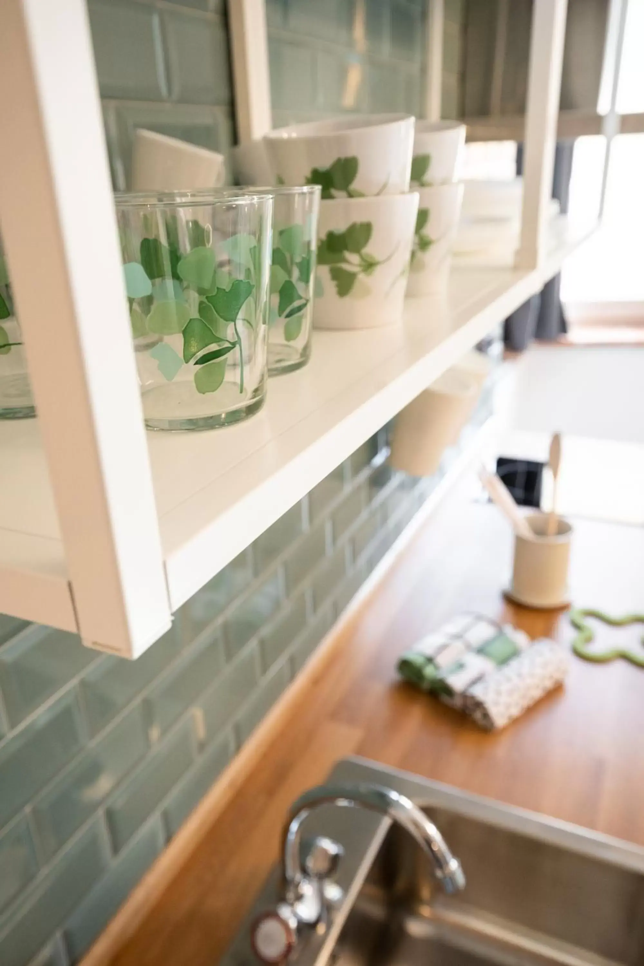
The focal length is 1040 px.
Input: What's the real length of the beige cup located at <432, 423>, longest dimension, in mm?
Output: 125
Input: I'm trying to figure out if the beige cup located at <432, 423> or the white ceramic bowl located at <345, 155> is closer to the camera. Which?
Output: white ceramic bowl
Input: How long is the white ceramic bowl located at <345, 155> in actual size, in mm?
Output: 92
